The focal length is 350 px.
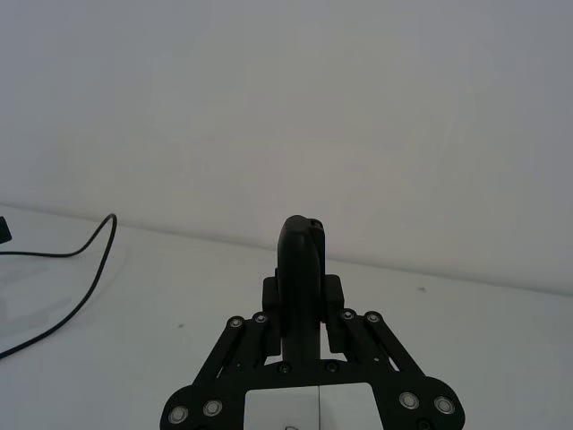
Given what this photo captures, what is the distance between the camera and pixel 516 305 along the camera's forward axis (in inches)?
18.20

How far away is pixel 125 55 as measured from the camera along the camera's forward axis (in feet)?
1.607

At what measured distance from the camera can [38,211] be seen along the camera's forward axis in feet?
2.065

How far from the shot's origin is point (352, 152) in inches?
18.87

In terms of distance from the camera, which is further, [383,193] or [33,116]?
[33,116]

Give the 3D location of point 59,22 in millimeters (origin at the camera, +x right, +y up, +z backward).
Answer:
(-322, 271, -490)

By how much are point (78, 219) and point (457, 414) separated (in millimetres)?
663

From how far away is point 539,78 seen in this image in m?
0.396

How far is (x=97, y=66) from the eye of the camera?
19.94 inches

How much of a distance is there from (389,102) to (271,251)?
27.5 centimetres

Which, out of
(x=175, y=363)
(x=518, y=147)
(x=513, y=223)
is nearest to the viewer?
(x=175, y=363)

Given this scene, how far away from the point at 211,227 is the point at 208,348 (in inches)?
10.03

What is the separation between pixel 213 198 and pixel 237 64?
0.673 ft

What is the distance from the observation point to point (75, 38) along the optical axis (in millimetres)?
495

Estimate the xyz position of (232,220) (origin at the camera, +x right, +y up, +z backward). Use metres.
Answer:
(-0.091, -0.009, -0.573)

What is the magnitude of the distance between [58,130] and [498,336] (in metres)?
0.704

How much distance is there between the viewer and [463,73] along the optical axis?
40.9cm

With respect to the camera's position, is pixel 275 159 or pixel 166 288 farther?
pixel 275 159

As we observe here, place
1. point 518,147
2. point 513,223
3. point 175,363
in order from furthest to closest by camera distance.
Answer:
point 513,223
point 518,147
point 175,363

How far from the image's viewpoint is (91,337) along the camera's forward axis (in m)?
0.378

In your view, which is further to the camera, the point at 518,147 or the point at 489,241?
the point at 489,241

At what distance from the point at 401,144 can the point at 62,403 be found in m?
0.460

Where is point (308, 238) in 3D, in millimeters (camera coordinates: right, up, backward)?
(8, -10, -148)
